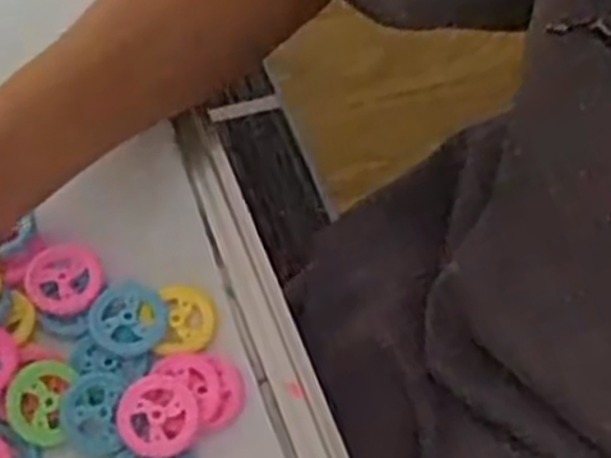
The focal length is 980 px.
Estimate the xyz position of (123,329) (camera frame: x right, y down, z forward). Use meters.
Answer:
(-0.069, 0.038, 0.366)

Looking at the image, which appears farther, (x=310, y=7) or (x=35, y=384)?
(x=310, y=7)

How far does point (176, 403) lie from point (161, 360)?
2.1 cm

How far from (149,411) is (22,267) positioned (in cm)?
8.2

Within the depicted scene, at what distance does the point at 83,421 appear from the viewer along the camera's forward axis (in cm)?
34.9

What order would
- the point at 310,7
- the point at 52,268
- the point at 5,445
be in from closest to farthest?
1. the point at 5,445
2. the point at 52,268
3. the point at 310,7

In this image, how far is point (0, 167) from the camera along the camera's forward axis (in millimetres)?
337

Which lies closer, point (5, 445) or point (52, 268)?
point (5, 445)

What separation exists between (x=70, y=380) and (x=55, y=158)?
0.268 ft

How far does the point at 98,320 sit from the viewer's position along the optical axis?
37.1 cm

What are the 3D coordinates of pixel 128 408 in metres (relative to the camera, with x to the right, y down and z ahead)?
(-0.064, 0.065, 0.348)

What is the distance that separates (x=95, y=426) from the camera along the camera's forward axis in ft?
1.147

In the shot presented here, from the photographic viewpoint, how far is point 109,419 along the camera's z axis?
350mm

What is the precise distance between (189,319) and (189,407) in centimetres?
3.8

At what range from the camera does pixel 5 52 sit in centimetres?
44.4

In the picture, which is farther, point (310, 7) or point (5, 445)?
point (310, 7)

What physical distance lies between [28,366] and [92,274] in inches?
1.86

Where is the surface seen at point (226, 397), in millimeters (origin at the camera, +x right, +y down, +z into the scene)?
(-29, 63, 361)

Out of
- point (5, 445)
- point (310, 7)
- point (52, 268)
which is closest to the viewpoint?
point (5, 445)

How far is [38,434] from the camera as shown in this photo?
347mm

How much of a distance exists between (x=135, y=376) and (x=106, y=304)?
0.106 ft

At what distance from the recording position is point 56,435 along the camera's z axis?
348 mm

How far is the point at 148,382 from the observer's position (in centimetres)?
35.2
